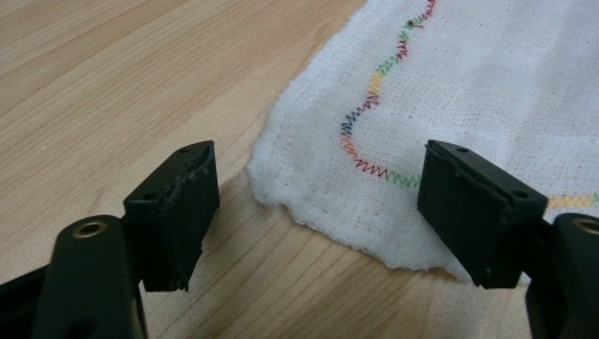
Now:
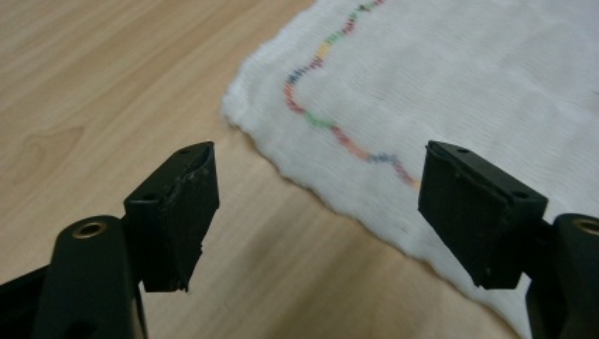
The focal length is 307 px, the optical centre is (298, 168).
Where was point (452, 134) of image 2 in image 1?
hidden
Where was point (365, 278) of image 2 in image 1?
out of view
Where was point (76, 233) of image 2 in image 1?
on the gripper
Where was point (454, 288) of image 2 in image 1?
out of view
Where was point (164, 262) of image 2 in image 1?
on the gripper
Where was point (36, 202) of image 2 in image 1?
out of view
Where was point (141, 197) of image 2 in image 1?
on the gripper
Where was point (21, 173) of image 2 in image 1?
out of view
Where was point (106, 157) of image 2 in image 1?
out of view
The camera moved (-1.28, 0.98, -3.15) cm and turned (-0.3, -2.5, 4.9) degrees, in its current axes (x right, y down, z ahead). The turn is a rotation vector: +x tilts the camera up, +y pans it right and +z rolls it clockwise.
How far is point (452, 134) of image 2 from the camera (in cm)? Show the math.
Same point in image 1: hidden, so can't triangulate
Depth by eye: about 13.9 cm
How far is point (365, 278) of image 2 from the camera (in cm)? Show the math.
Same point in image 1: out of view, so can't triangulate
Depth by eye: about 11.5 cm
